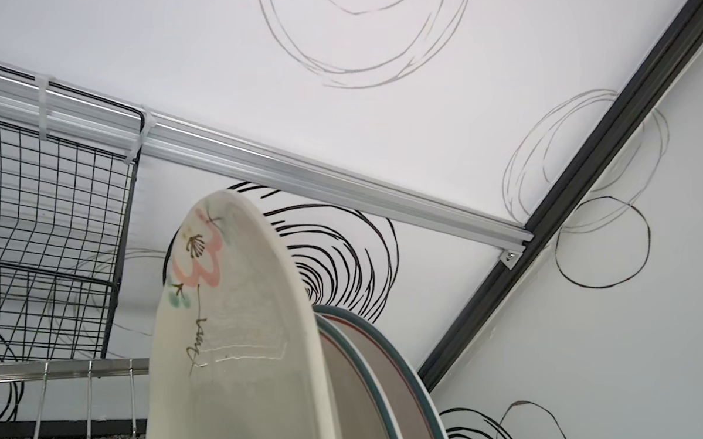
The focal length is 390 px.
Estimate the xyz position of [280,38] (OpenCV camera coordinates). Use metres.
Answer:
(-0.065, -0.150, 0.371)

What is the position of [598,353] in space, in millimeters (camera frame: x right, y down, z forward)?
(314, 162, 494)

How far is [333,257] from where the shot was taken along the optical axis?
0.53m

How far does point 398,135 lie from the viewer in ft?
1.50

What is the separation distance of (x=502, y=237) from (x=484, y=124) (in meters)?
0.17

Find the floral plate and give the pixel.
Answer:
(238, 403)

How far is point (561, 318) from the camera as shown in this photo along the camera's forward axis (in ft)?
1.79

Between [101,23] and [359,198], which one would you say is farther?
[359,198]

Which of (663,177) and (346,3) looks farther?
(663,177)

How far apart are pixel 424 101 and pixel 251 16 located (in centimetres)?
19.4

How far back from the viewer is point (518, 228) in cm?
58.3

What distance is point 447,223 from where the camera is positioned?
52.9 centimetres

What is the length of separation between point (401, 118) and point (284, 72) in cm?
13.8

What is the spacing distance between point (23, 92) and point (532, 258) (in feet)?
2.02

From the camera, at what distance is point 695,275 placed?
43.6cm

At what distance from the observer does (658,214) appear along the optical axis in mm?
483

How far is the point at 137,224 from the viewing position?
420 millimetres

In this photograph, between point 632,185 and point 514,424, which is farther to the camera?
point 514,424
